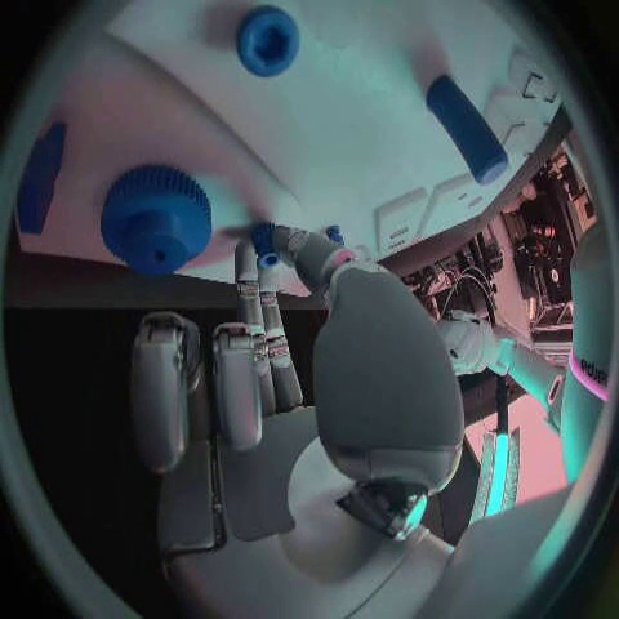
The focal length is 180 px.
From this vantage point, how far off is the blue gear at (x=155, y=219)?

The camera is 2.2 inches from the blue gear at (x=155, y=219).

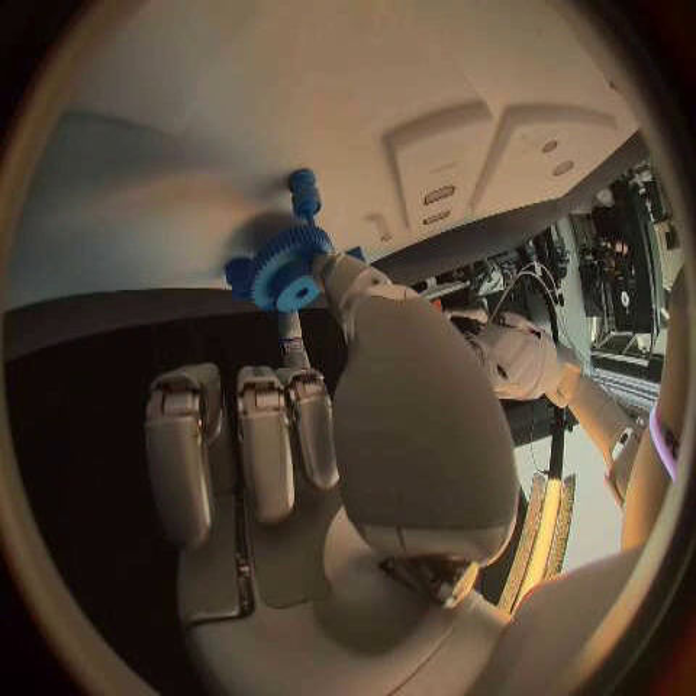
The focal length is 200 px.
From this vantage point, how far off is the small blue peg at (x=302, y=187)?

The camera is 3.1 inches from the small blue peg at (x=302, y=187).

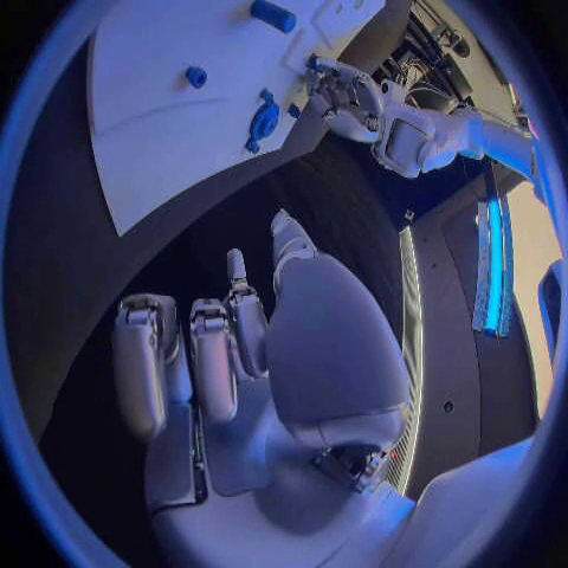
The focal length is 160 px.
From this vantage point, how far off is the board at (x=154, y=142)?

The camera is 4.0 inches from the board at (x=154, y=142).

